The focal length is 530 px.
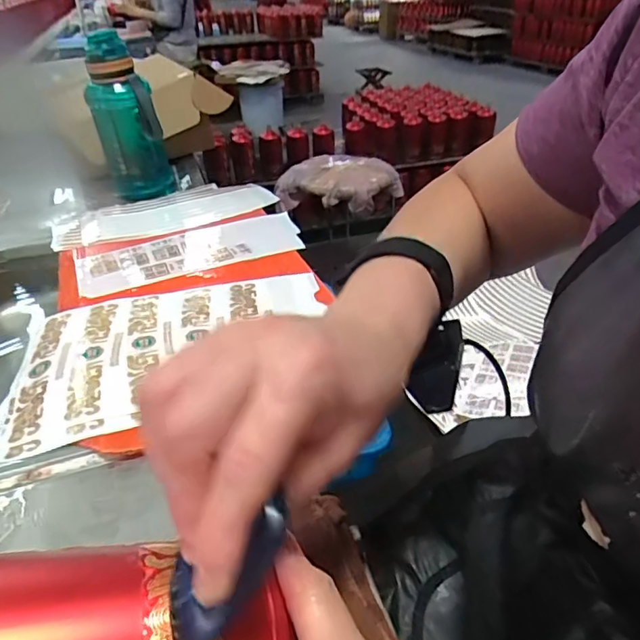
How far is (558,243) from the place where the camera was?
372 millimetres

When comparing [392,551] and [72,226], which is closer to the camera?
[392,551]

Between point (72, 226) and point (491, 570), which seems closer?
point (491, 570)

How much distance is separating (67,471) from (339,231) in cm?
186.7

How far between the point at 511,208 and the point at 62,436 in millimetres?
374

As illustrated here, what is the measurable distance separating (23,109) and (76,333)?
0.981 metres

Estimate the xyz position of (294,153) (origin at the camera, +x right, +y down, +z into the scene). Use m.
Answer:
(-0.103, -0.676, 2.141)

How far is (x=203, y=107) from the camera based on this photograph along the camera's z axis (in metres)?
0.948

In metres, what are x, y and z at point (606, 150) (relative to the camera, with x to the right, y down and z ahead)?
(0.132, -0.078, 0.243)

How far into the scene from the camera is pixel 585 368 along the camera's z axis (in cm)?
23.3

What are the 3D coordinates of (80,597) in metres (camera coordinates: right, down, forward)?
(-0.091, 0.106, 0.201)

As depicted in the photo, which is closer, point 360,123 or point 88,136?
point 88,136

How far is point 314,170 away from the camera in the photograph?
1633 mm

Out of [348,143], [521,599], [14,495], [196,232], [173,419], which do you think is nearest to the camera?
[173,419]

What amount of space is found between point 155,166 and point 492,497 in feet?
2.407

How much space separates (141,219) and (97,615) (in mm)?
657

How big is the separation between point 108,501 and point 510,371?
2.219ft

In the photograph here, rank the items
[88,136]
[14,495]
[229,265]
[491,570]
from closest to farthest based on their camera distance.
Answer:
[491,570] < [14,495] < [229,265] < [88,136]

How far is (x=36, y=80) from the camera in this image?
1.190m

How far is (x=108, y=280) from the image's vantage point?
608mm

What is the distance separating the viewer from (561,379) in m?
0.250

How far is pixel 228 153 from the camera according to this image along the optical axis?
1.965 m

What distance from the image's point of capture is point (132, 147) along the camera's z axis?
0.829 metres
